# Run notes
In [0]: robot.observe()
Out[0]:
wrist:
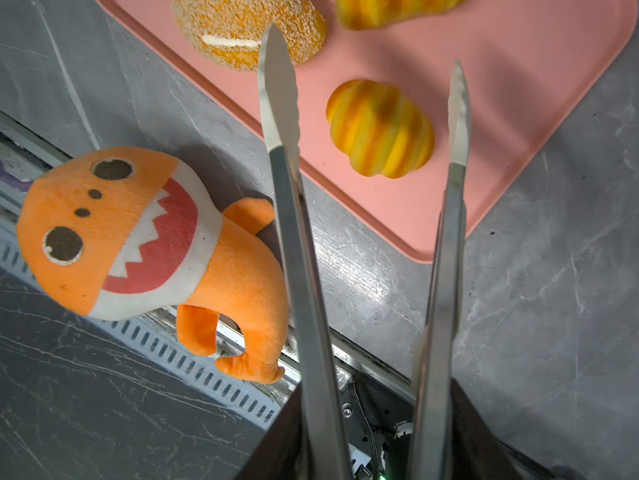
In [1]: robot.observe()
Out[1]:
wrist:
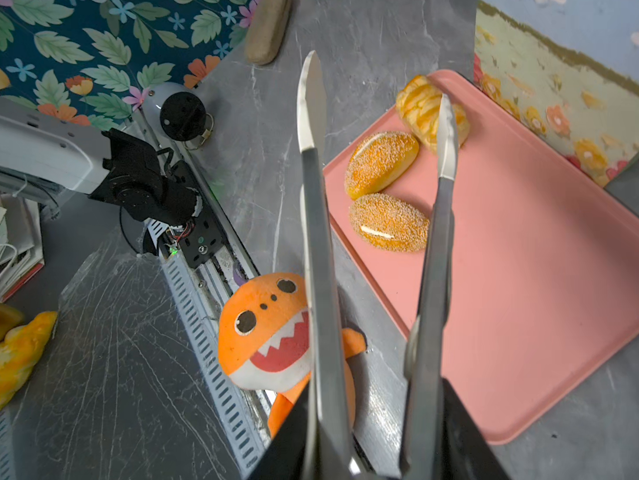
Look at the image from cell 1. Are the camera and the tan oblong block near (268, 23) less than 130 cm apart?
Yep

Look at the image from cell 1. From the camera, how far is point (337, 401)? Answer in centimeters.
Approx. 7.0 cm

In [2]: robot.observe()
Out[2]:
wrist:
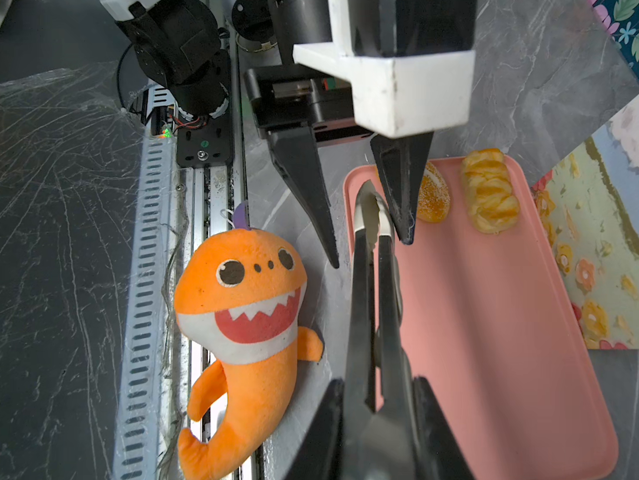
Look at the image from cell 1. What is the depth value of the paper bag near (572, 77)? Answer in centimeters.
Approx. 21.2 cm

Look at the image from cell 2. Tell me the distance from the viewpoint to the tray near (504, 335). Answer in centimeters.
Approx. 32.9 cm

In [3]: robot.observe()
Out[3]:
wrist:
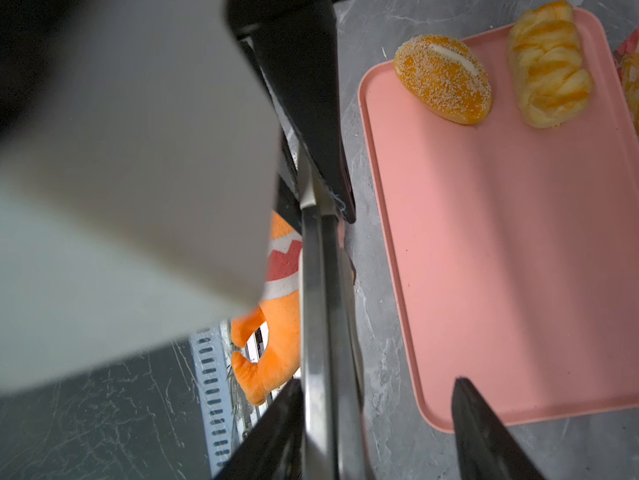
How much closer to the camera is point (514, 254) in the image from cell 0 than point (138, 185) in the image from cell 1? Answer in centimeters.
17.7 cm

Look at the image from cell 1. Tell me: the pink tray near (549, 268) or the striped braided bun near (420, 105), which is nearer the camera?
The pink tray

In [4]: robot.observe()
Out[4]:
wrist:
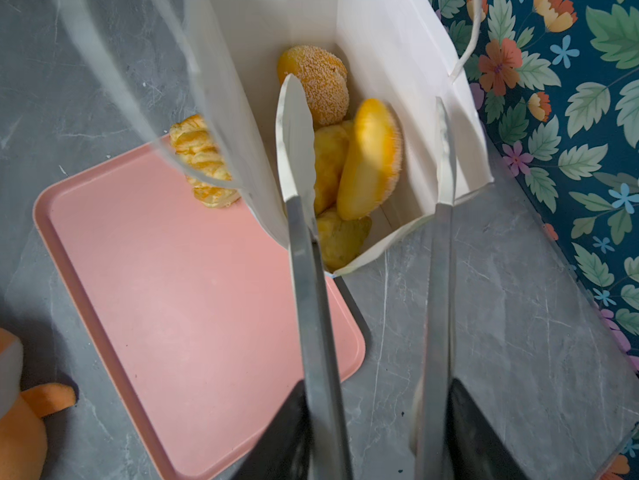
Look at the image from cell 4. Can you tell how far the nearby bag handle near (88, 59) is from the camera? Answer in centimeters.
Approx. 45.6 cm

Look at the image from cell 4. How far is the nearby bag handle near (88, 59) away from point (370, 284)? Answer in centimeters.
Approx. 48.0 cm

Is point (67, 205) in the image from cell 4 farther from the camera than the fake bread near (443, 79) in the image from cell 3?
Yep

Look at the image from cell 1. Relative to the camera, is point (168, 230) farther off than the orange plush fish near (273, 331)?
Yep

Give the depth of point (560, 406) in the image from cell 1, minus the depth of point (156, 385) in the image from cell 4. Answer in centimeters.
-14.9 cm

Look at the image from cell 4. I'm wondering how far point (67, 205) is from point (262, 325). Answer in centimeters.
Approx. 27.8 cm

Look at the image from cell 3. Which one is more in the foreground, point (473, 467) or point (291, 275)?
Point (473, 467)

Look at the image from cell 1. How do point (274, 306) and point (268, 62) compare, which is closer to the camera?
Point (274, 306)

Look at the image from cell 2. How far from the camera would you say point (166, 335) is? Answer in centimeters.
Approx. 37.7 cm

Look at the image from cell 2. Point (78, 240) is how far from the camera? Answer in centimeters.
Approx. 42.4 cm

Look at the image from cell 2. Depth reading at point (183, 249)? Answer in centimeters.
Approx. 40.8 cm

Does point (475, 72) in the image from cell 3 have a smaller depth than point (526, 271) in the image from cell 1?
Yep

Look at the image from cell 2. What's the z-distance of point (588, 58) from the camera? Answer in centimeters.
Approx. 45.2 cm

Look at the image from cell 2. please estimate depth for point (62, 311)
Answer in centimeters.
Approx. 39.8 cm

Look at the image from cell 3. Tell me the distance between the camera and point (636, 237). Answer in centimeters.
Approx. 23.8 cm

